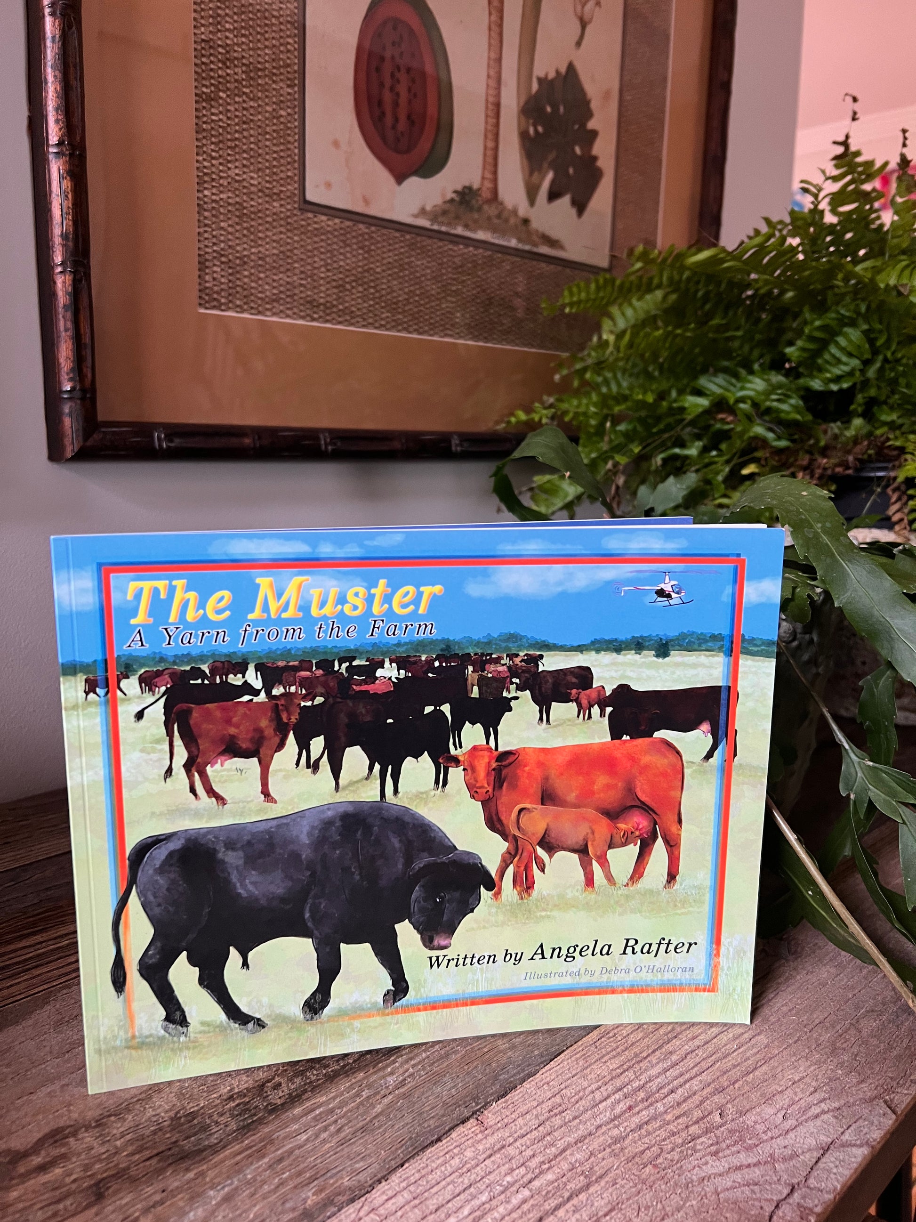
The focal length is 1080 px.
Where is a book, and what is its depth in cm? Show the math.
Location: (412, 782)
Edge pixels: (76, 831), (766, 733)
Span in pixels = sqrt((766 - 76)**2 + (831 - 733)**2) = 697 px
Physical span ~ 27.0 cm
Distance from the camera = focal length * physical span / span in pixels = 1080 * 27.0 / 697 = 41.8 cm
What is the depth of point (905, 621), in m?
0.45
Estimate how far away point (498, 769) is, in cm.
43.0
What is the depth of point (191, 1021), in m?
0.41
